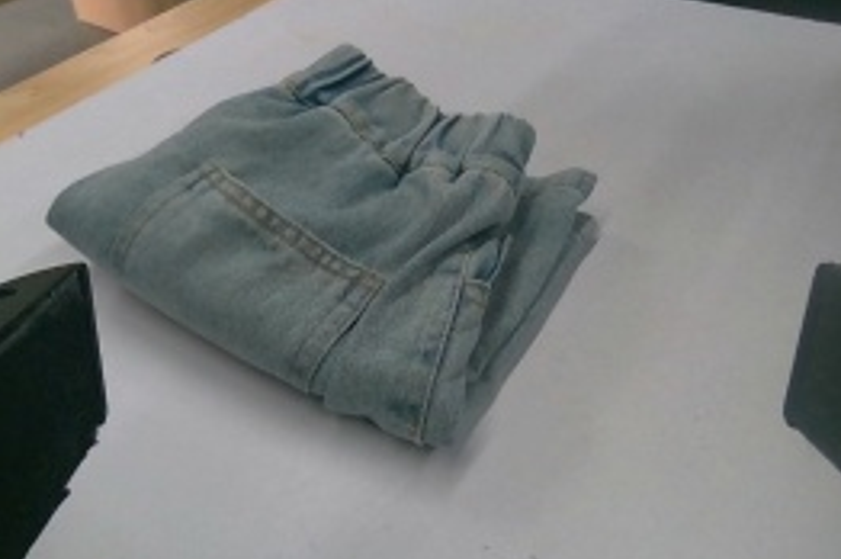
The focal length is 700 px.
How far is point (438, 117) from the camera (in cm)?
32.9
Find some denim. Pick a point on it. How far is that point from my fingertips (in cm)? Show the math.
Where the fingertips would meet: at (431, 288), depth ~ 11.2 cm
Denim: at (332, 226), depth ~ 27.4 cm
Forward = object depth - fingertip depth = 27.4 - 11.2 = 16.2 cm
Right of the fingertips ~ -2.4 cm
Down from the fingertips ~ -2.2 cm
Straight-line distance = sqrt(forward**2 + right**2 + down**2) = sqrt(16.2**2 + (-2.4)**2 + (-2.2)**2) = 16.5 cm
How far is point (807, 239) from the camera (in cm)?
32.8
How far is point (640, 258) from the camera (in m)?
0.322
